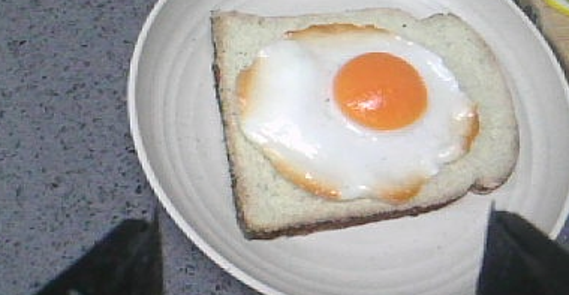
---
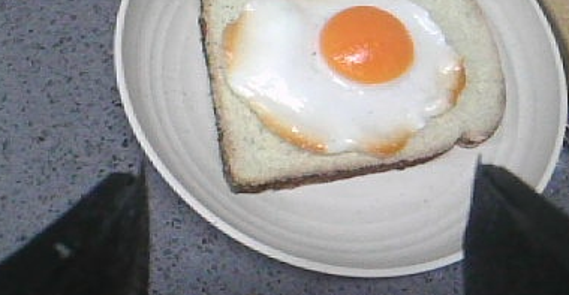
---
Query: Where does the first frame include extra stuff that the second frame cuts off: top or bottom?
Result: top
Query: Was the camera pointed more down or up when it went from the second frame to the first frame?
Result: up
